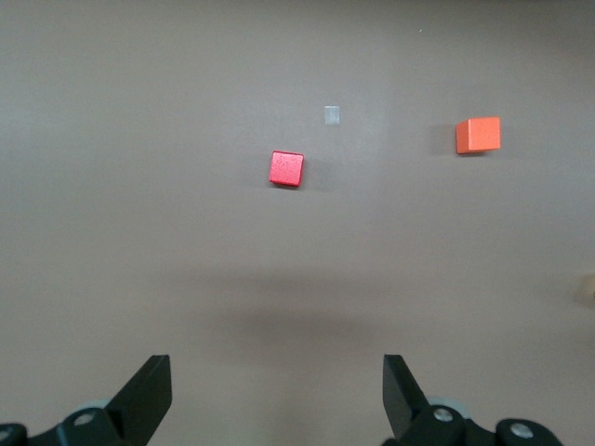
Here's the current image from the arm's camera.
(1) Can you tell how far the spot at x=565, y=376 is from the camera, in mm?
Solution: Depth: 649 millimetres.
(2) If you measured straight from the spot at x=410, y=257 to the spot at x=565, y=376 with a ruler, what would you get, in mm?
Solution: Around 363 millimetres, point to point.
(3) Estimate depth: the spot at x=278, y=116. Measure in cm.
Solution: 60.9 centimetres or so.
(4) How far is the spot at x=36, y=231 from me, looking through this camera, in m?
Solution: 0.632 metres, roughly.
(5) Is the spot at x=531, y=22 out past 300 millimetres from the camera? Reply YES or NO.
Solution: YES.
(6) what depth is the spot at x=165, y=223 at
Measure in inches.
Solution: Approximately 24.7 inches.
